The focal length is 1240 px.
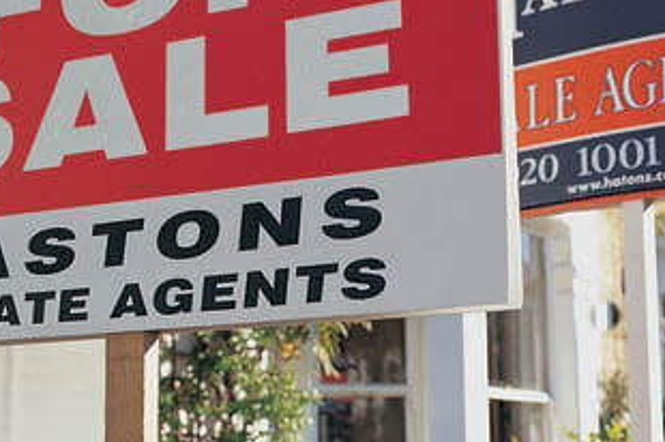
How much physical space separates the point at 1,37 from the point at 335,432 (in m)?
4.92

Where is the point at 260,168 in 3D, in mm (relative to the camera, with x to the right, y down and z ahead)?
(-120, -89, 2114)

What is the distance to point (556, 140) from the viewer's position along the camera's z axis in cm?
376

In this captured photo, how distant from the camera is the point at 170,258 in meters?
2.14

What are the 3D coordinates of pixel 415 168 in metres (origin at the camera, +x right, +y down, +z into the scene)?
(0.13, -0.09, 2.01)

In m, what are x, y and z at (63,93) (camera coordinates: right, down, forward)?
(-0.48, -0.23, 2.28)

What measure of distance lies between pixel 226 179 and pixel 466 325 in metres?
5.23

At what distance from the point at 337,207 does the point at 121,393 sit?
1.70 feet

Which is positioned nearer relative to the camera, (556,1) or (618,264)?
(556,1)

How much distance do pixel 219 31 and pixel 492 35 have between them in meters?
0.50

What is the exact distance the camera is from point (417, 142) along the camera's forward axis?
2016 millimetres

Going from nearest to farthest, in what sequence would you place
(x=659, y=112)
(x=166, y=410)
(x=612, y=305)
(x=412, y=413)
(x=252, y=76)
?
1. (x=252, y=76)
2. (x=659, y=112)
3. (x=166, y=410)
4. (x=412, y=413)
5. (x=612, y=305)

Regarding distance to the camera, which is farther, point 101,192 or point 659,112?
point 659,112

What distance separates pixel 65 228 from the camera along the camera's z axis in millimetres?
2224

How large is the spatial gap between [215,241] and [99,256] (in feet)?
0.72

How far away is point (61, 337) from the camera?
86.2 inches

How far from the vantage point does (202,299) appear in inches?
82.7

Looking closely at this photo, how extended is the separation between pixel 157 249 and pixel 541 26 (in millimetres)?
2100

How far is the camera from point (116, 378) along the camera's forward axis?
2.21 m

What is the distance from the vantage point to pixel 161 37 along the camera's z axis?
2.25m

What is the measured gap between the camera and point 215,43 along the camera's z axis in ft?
7.23

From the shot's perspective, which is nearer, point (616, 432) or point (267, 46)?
point (267, 46)

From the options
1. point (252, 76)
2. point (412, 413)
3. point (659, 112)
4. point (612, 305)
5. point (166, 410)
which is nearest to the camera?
point (252, 76)
